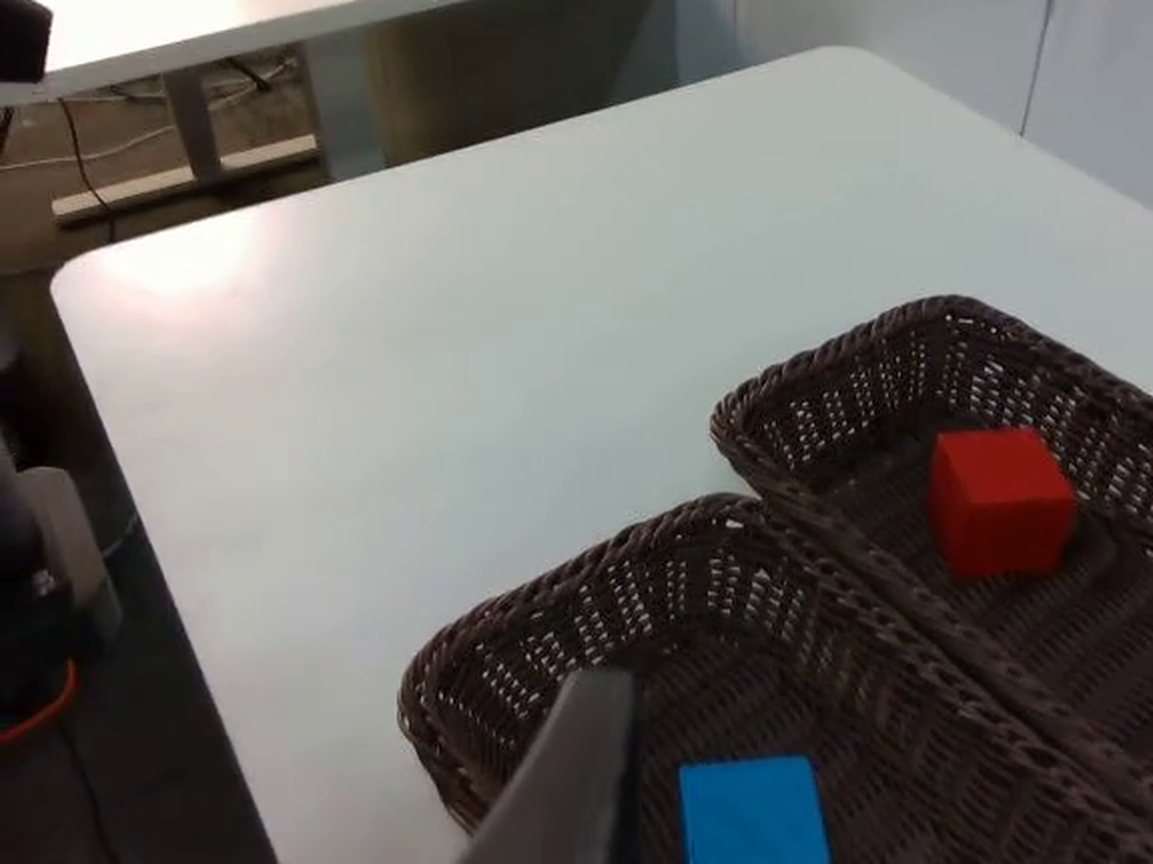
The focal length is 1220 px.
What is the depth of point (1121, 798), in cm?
44.2
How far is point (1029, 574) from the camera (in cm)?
58.2
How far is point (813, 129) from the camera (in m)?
0.959
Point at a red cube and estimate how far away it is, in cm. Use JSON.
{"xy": [999, 496], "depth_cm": 54.9}
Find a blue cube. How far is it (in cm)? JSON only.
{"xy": [754, 810], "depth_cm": 43.7}
